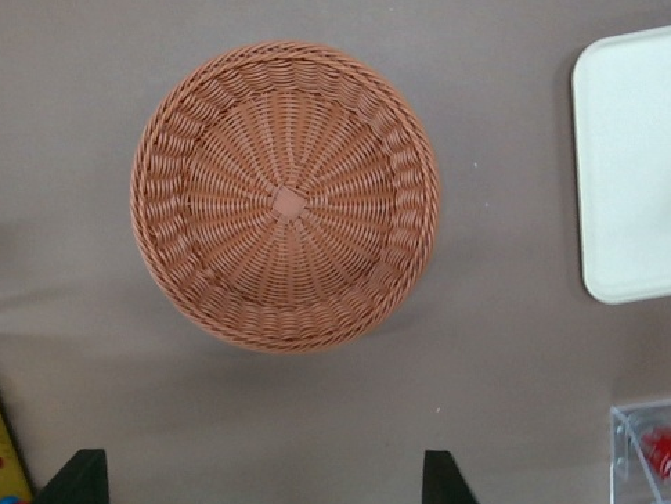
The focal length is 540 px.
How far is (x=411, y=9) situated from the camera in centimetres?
53.4

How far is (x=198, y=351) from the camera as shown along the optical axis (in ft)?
1.933

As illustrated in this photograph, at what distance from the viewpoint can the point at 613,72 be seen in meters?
0.549

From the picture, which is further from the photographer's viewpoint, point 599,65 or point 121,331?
point 121,331

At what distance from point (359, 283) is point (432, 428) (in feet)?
0.654

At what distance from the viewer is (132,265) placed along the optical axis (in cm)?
57.0

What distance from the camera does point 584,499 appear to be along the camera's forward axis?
0.637m

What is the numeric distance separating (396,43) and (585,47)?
0.606 feet

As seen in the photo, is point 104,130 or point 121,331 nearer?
point 104,130

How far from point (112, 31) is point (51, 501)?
52.1cm

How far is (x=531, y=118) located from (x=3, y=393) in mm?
654

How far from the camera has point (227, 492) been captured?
0.621 m

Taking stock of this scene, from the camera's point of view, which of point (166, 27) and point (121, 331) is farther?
point (121, 331)

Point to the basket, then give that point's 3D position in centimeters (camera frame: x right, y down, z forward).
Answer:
(285, 198), at (-5.1, -5.3, 54.9)

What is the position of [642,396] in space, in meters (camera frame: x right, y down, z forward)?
(0.349, 0.165, 0.615)

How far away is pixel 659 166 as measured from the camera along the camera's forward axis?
1.861 feet

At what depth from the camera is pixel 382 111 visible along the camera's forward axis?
20.14 inches

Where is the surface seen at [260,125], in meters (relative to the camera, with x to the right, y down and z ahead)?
(-0.075, -0.125, 0.539)
